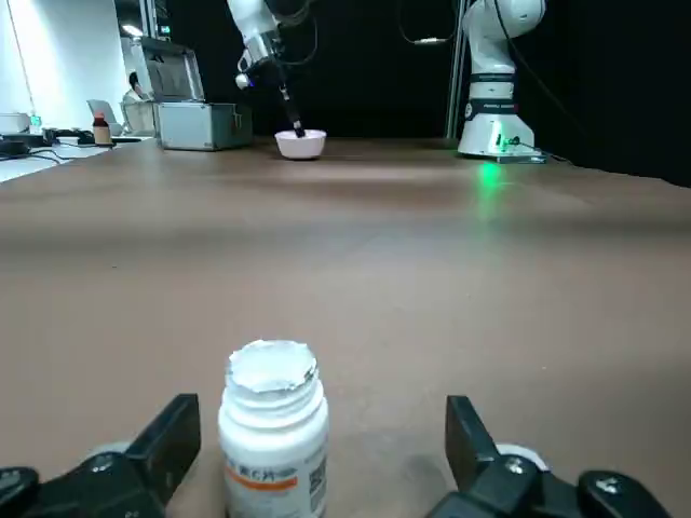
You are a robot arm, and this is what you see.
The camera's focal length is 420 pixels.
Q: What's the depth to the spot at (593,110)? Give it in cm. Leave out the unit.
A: 95.5
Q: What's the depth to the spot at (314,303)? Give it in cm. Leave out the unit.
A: 28.3
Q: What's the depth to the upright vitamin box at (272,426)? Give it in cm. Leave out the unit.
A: 11.7
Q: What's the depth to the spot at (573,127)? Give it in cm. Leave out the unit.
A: 102.6
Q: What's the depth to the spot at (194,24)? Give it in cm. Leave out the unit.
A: 147.6
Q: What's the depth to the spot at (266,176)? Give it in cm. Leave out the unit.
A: 74.9
